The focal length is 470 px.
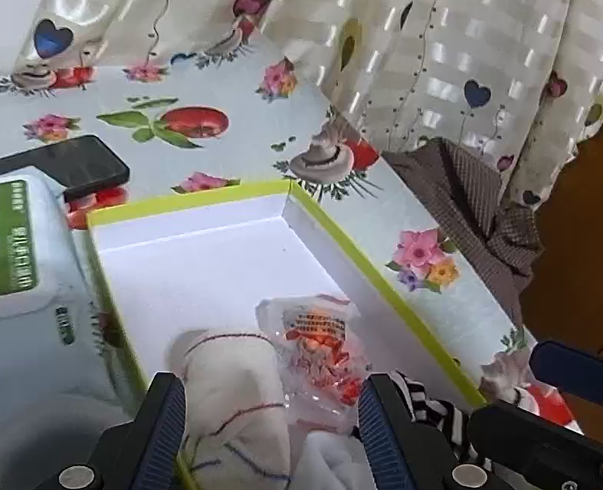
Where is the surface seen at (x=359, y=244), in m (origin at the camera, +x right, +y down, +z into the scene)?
(0.045, -0.001, 0.360)

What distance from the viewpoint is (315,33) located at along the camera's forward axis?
585 mm

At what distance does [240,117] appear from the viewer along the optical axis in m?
0.47

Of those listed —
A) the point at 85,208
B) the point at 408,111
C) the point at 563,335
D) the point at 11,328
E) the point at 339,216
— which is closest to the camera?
the point at 11,328

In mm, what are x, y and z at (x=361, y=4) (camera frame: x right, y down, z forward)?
(82, -314, 557)

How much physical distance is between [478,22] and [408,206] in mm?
464

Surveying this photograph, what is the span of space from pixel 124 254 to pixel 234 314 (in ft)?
0.27

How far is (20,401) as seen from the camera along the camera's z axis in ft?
0.52

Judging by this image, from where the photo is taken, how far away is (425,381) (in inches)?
10.28

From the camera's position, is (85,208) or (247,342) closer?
(247,342)

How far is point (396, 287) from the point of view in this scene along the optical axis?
1.093ft

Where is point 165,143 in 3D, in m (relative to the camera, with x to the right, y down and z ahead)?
(-0.124, -0.094, 0.413)

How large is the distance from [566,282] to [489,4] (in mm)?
600

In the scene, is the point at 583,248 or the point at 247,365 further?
the point at 583,248

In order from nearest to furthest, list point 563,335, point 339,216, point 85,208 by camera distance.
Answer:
point 85,208 → point 339,216 → point 563,335

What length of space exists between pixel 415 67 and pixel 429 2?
0.11 m

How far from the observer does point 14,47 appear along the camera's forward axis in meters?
0.43

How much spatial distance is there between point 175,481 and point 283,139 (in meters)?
0.33

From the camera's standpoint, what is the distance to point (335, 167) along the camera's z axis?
408mm

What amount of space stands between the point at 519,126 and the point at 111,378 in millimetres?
790

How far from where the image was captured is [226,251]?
1.041 feet

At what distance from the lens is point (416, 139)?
2.636 feet
